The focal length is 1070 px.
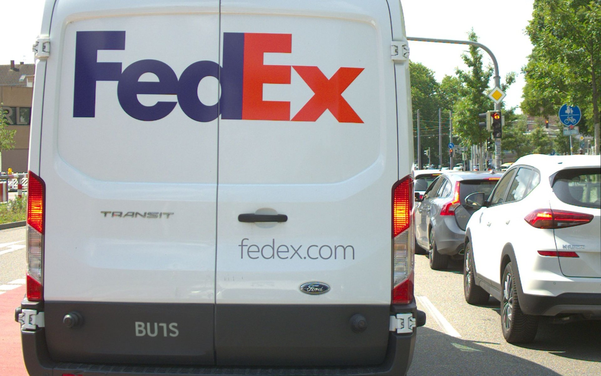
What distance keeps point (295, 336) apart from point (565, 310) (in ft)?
13.4

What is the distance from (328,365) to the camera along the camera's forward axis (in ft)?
16.7

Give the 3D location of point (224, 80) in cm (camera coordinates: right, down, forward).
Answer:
(-36, -50, 522)

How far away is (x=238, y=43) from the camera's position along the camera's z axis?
5201 mm

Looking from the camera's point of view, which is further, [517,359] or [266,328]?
[517,359]

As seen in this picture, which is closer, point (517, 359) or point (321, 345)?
point (321, 345)

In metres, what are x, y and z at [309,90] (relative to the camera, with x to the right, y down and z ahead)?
(0.05, -0.45, 5.18)

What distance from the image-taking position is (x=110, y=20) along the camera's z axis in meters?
5.28

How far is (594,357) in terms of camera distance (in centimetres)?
874

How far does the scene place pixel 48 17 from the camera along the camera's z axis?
5.26 meters

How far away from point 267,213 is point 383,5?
1.17m

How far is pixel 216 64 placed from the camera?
5244 mm

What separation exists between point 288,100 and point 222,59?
378mm

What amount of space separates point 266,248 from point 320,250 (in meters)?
0.26

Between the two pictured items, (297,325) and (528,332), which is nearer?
(297,325)

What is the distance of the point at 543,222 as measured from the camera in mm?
8747

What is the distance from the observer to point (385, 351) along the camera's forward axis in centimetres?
516

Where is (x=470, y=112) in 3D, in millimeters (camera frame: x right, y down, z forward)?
(6562, -2724, 40868)

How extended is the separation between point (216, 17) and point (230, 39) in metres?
0.13

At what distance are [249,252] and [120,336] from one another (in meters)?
0.75

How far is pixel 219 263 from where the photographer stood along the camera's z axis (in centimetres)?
514
